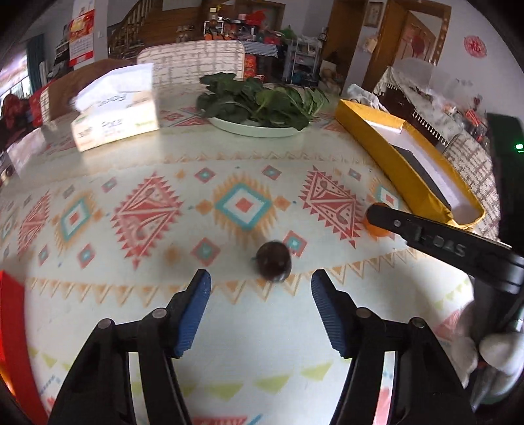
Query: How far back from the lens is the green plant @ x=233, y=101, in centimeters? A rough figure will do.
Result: Looks like 24 cm.
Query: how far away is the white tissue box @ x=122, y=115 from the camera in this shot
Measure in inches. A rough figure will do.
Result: About 8 in.
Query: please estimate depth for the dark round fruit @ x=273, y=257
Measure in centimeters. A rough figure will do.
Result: Approximately 13 cm.
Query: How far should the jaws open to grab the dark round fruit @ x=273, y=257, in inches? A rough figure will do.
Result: Close to 1 in.
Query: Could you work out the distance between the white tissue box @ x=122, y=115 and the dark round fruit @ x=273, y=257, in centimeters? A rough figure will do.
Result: About 27 cm.
